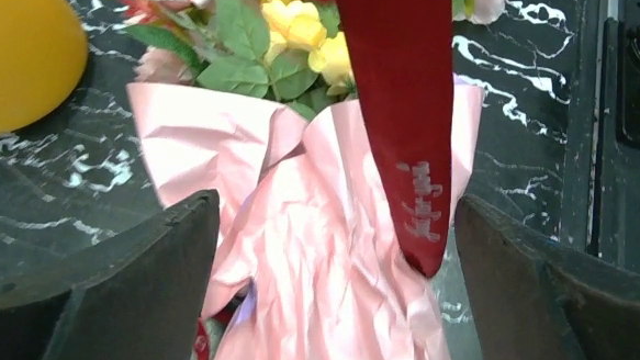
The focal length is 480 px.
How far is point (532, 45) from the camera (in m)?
0.420
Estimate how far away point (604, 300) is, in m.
0.067
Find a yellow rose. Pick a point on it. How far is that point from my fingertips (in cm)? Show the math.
Where the fingertips would meet: at (335, 202), depth ≈ 14.9 cm
Yellow rose: at (329, 62), depth ≈ 30.8 cm
Forward = object depth - fingertip depth = 30.8 - 14.9 = 15.9 cm
Right of the fingertips ≈ -0.6 cm
Down from the fingertips ≈ -7.2 cm
Total distance = sqrt(forward^2 + right^2 + down^2) = sqrt(15.9^2 + (-0.6)^2 + (-7.2)^2) = 17.5 cm
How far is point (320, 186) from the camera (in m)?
0.283
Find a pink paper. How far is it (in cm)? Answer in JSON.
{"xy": [339, 339], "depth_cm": 24.6}
